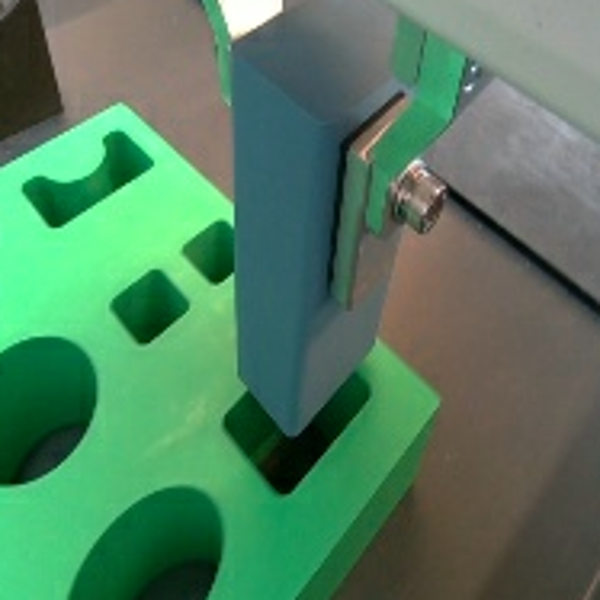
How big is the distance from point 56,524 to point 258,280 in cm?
9.3

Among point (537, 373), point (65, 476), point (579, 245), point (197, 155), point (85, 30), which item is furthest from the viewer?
point (85, 30)

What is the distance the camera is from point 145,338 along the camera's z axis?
24.4 centimetres

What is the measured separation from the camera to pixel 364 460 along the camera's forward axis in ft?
0.60

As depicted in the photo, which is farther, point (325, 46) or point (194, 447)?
point (194, 447)

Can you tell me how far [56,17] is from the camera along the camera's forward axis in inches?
18.49

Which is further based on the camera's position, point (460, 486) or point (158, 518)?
point (460, 486)

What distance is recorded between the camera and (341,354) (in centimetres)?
17.7

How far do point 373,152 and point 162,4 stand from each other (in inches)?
17.61

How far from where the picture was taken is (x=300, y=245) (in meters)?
0.13

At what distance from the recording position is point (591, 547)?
8.72 inches

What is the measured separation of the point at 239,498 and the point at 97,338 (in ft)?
0.27

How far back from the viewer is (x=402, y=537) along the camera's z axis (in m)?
0.22

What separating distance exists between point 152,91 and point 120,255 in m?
0.21

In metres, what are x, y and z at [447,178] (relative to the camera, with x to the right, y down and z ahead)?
(0.099, -0.061, 0.346)

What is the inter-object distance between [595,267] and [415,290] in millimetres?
102

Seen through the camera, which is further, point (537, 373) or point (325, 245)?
point (537, 373)

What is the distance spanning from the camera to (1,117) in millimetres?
356

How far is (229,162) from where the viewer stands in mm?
360

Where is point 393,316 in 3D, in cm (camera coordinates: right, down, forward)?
(5.2, 0.7, 28.8)

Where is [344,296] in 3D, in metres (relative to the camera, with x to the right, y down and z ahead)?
(0.012, -0.001, 0.141)

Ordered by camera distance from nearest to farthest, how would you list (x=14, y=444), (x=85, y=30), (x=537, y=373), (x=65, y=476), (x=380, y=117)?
1. (x=380, y=117)
2. (x=65, y=476)
3. (x=14, y=444)
4. (x=537, y=373)
5. (x=85, y=30)

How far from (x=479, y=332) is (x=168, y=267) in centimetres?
17.1
